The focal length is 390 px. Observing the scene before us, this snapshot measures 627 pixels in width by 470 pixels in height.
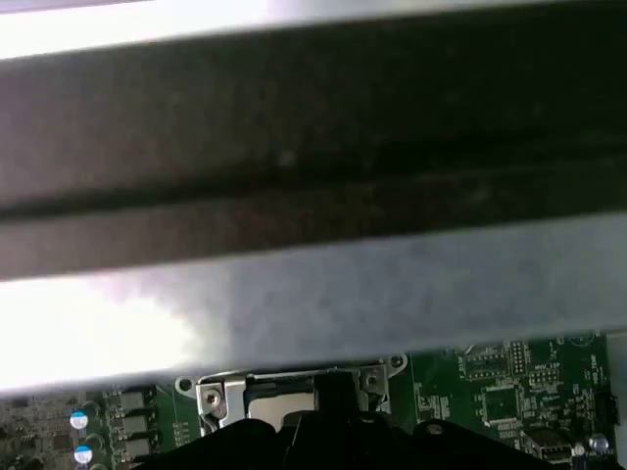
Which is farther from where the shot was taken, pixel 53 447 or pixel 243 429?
pixel 53 447

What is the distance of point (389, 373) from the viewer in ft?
0.560

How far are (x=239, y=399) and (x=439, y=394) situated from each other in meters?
0.088

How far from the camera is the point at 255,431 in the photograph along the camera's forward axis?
0.326 ft

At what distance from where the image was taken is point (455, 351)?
0.172 metres

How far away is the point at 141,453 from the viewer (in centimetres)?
16.5

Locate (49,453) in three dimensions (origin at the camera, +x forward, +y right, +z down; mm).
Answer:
(172, -117, 96)

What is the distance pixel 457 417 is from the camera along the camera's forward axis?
17.3cm

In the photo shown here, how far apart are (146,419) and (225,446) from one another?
0.094m

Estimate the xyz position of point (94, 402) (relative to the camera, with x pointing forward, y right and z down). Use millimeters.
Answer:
(171, -96, 73)

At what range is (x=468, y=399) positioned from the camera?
173 mm

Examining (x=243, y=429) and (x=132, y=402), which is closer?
(x=243, y=429)

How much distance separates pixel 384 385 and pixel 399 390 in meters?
0.010

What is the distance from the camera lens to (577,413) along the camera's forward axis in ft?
0.571

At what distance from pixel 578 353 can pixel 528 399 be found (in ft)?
0.100

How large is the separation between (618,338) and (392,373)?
0.116 m

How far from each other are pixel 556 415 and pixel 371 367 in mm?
90

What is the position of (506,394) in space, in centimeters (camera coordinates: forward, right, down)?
(17.3, 8.8, 7.0)

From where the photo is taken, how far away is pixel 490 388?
0.569 feet

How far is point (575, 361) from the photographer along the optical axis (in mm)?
174
